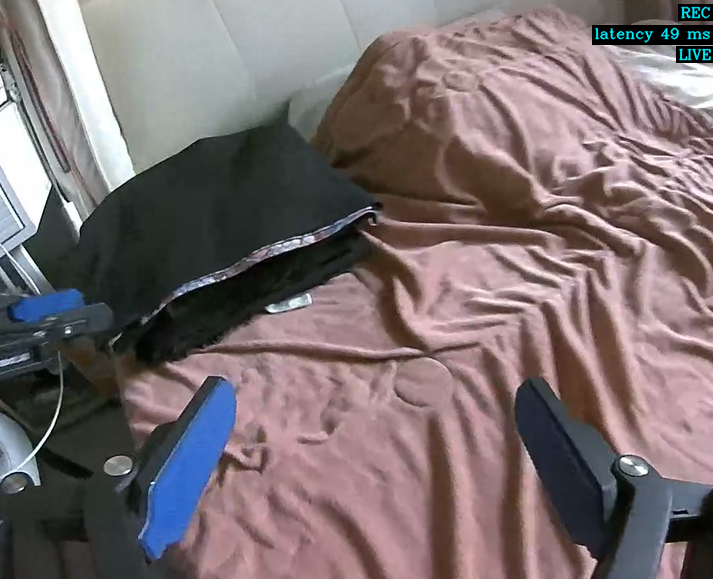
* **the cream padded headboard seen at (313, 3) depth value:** 66.0cm
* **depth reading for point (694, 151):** 47.4cm
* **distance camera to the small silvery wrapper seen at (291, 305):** 38.5cm
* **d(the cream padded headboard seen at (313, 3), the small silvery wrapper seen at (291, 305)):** 61.0cm
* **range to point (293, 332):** 36.1cm
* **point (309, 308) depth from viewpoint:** 38.1cm
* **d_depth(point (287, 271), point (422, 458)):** 14.6cm
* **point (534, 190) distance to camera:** 43.6cm
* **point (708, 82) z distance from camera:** 50.7cm
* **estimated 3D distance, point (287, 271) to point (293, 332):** 7.4cm
